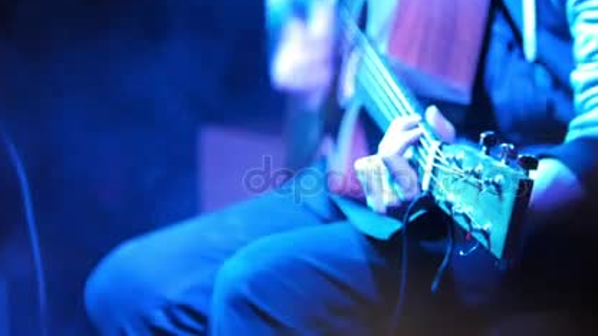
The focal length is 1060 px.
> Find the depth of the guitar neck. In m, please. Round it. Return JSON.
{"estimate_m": 1.6}
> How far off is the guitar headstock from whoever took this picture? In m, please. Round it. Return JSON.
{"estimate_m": 1.4}
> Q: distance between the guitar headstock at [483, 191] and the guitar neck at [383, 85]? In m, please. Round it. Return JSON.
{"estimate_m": 0.3}
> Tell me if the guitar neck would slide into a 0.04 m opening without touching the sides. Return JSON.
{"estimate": false}
